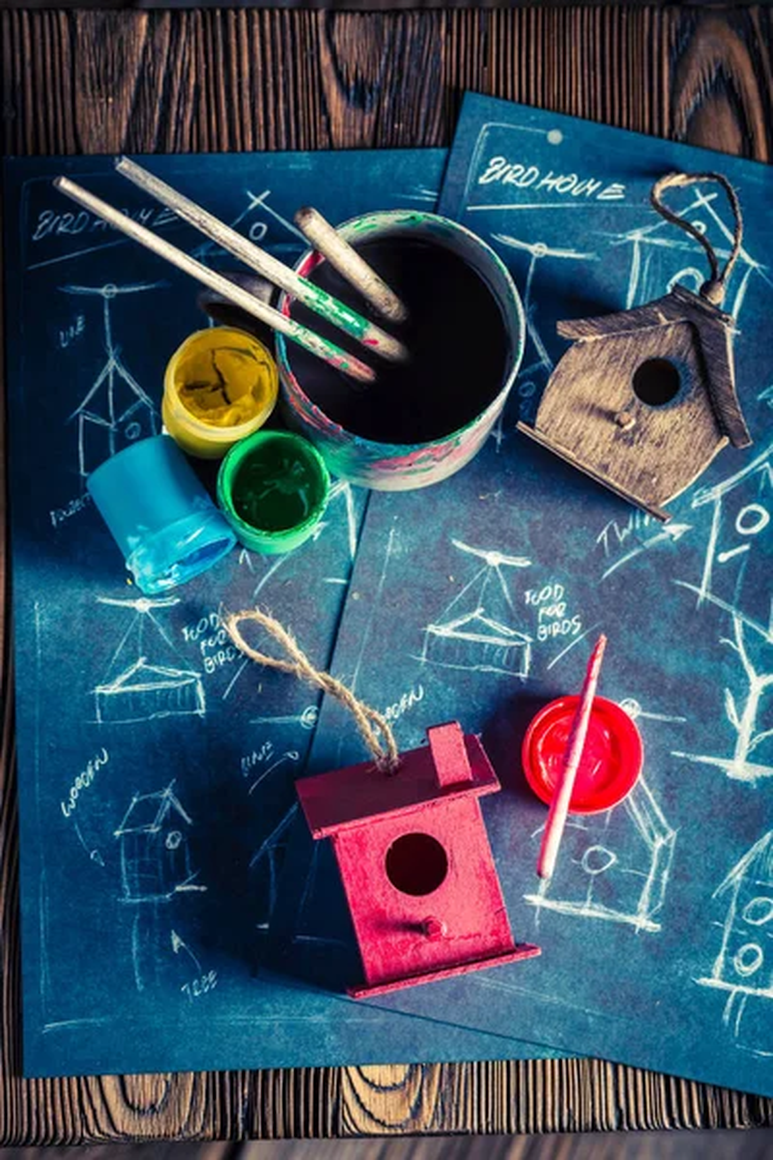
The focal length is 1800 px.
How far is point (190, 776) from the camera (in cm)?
67.0
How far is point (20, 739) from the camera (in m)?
0.670
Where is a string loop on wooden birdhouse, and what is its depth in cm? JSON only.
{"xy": [321, 681], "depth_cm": 63.9}
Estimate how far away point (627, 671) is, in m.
0.675
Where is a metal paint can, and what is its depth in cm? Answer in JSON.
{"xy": [406, 455], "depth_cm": 60.2}
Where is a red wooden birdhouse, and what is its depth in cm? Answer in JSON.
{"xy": [416, 863], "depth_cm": 65.0}
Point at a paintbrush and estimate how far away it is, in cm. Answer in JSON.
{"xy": [217, 283], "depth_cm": 55.9}
